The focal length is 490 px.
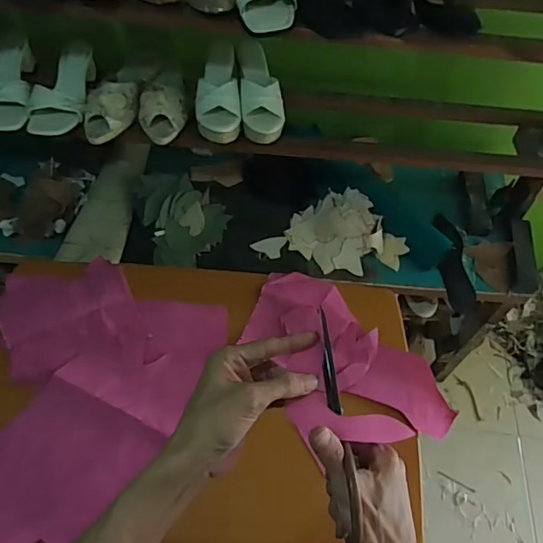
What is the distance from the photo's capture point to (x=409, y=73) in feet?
3.915

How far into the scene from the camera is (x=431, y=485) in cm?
145.2

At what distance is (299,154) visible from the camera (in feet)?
3.278

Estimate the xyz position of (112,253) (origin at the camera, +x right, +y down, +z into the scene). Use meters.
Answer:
(-0.335, -0.035, 1.057)

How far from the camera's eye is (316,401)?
1.430 ft

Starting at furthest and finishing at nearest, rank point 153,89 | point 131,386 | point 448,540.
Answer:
point 448,540 → point 153,89 → point 131,386

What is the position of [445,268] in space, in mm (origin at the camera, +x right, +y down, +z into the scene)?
(403, -5, 1133)

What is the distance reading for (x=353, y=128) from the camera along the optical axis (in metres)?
1.388

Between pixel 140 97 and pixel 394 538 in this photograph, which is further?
pixel 140 97

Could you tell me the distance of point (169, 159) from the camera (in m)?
1.252

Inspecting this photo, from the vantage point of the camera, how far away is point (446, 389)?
164.4 centimetres

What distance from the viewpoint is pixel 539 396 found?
5.401 ft

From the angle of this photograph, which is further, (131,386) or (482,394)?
(482,394)

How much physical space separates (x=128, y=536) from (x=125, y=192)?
2.861ft

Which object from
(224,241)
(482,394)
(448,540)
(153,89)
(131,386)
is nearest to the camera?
(131,386)

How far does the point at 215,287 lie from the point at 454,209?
25.69 inches

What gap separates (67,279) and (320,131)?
818mm

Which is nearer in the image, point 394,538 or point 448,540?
point 394,538

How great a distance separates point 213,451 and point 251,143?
2.296 feet

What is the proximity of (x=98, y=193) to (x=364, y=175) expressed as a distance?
64.0 centimetres

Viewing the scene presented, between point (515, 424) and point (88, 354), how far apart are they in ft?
4.536

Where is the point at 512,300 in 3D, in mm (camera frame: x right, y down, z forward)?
(573, 70, 1158)

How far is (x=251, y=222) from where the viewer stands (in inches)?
45.47
